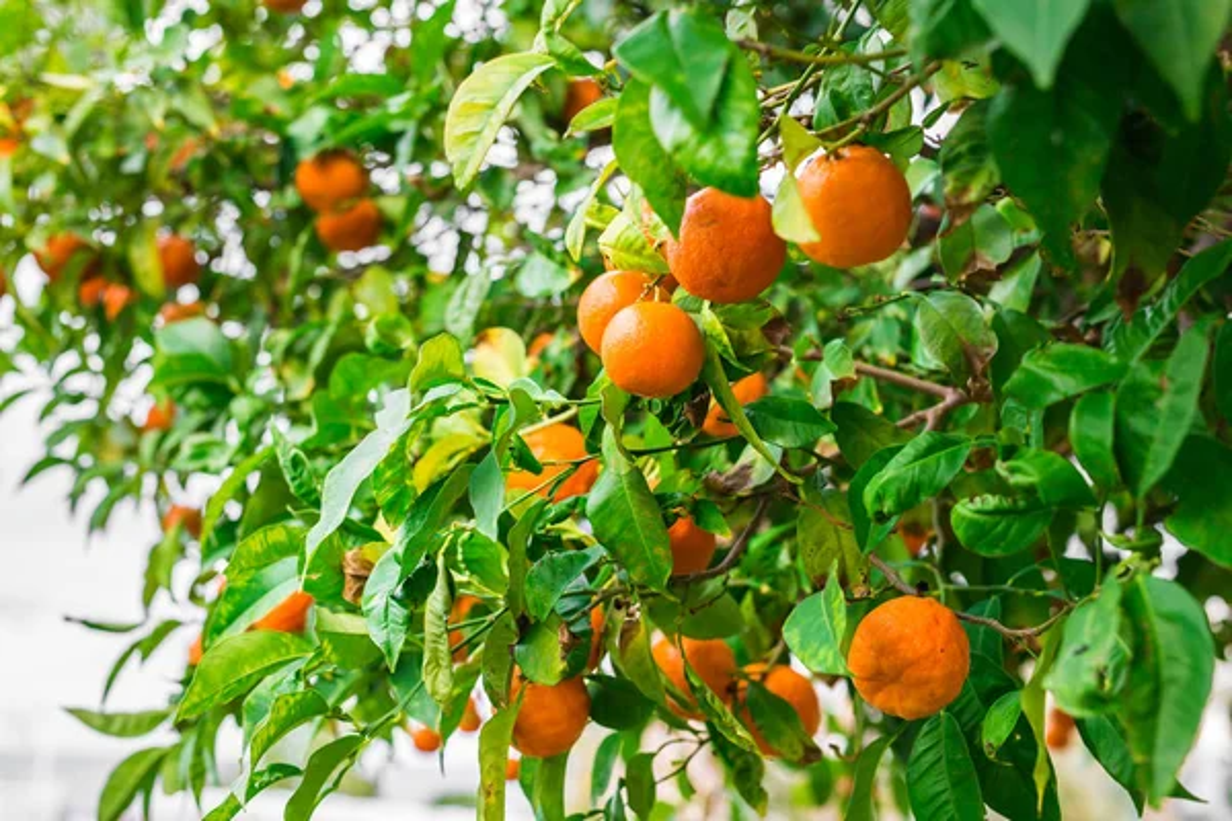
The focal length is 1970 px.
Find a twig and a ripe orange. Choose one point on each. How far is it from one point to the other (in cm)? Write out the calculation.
Twig: at (970, 616), depth ~ 110.9 cm
Ripe orange: at (910, 657), depth ~ 105.0 cm
Difference in the image plane ~ 4.5 cm
Depth difference = 110.9 - 105.0 = 5.9 cm
Total distance = sqrt(difference in the image plane**2 + depth difference**2) = sqrt(4.5**2 + 5.9**2) = 7.4 cm
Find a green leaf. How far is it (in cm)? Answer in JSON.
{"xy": [1165, 680], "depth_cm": 83.5}
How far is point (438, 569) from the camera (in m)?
1.102
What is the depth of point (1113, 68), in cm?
84.5
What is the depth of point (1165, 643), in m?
0.843
